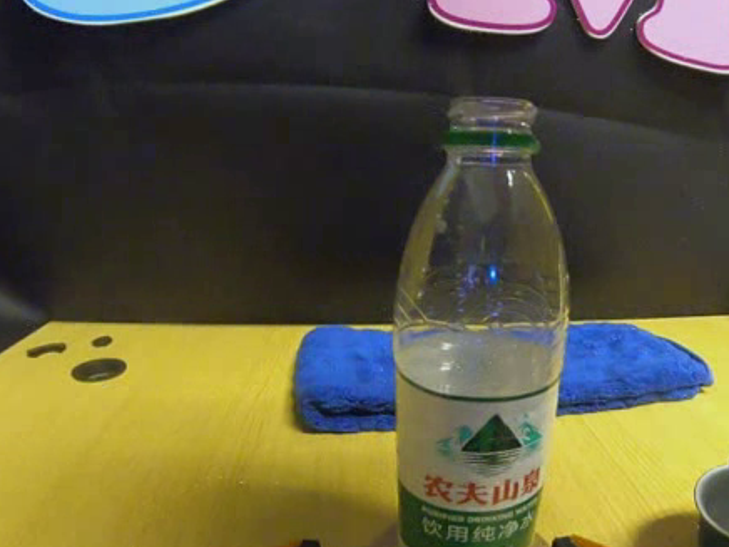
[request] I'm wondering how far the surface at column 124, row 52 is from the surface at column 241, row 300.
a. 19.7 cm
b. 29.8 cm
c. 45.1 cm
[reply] b. 29.8 cm
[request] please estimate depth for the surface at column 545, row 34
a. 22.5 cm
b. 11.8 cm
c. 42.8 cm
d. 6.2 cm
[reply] c. 42.8 cm
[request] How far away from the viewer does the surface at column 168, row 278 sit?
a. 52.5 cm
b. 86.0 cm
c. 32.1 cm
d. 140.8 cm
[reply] a. 52.5 cm
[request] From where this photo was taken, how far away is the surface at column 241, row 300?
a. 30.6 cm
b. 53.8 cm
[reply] b. 53.8 cm
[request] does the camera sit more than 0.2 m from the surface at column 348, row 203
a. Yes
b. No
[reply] a. Yes
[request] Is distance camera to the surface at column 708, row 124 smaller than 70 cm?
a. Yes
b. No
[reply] a. Yes
